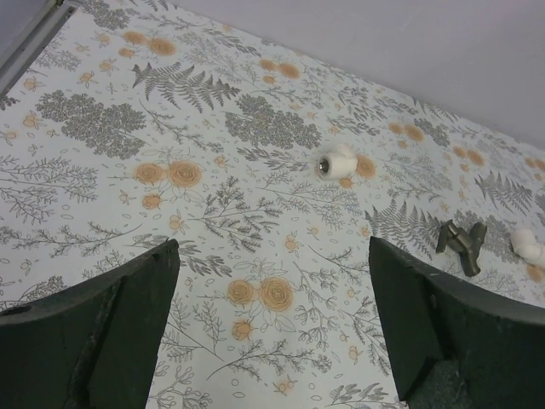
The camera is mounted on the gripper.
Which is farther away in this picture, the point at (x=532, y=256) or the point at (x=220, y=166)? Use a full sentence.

For the point at (x=532, y=256) versus the point at (x=220, y=166), the deeper object is the point at (x=532, y=256).

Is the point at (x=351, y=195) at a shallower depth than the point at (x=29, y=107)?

nope

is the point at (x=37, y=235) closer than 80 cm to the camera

yep

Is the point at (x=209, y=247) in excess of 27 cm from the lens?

yep

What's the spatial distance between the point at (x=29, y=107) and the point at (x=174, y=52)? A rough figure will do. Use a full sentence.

A string stretched from the point at (x=29, y=107) to the point at (x=174, y=52) would measure 22 cm.

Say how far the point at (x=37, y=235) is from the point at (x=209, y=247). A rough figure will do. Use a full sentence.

The real-world distance between the point at (x=37, y=235) and the point at (x=209, y=247) is approximately 17 cm.

